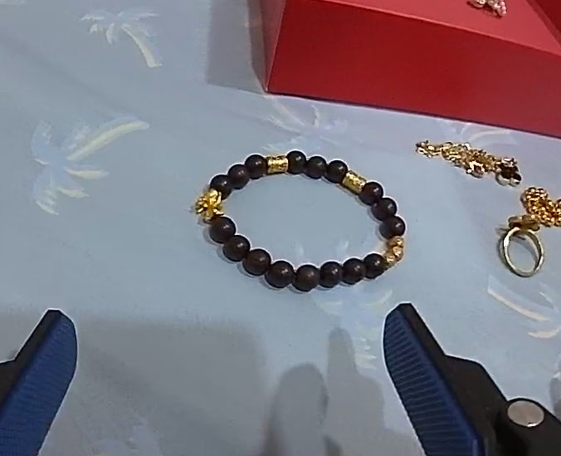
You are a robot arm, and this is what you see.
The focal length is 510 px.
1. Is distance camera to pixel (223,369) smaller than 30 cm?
yes
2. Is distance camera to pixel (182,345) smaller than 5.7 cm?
no
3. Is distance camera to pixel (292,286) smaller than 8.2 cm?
no
